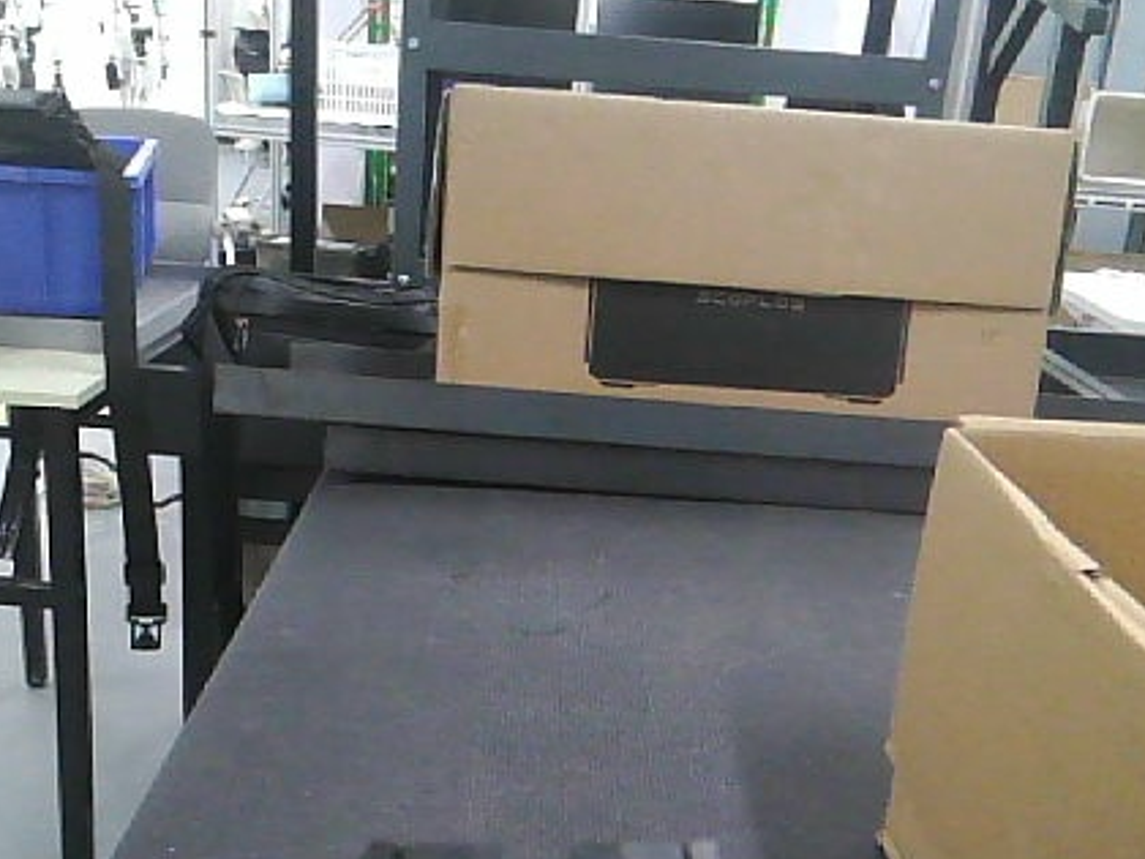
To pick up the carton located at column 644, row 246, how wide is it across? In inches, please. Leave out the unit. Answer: 8.7
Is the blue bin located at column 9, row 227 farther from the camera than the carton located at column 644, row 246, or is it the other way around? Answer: blue bin
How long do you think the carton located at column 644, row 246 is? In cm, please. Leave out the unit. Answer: 46.9
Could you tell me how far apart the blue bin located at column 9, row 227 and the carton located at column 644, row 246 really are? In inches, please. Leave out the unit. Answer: 34.3
